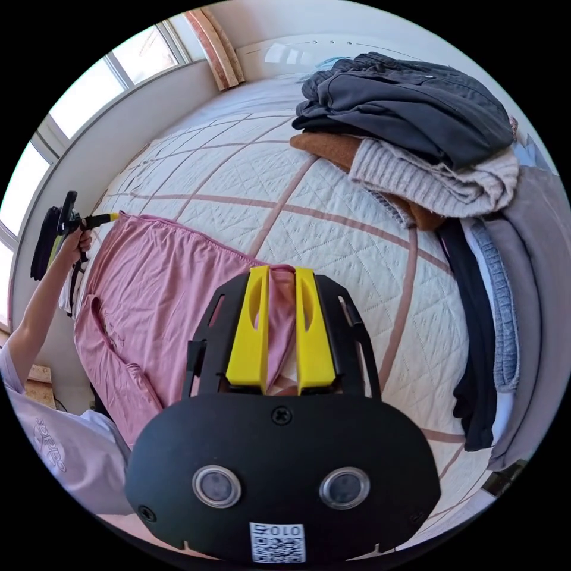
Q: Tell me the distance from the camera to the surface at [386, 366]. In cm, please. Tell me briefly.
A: About 14.7 cm from the camera.
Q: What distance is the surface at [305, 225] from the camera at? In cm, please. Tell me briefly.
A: I'd say 21.0 cm.
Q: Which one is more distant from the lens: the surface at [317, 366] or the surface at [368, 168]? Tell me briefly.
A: That would be the surface at [368, 168].
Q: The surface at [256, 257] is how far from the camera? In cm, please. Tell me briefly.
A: 20.7 cm.
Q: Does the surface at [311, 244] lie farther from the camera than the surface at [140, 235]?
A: no
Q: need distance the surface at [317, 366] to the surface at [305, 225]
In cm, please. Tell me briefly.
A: Looks like 18.7 cm.
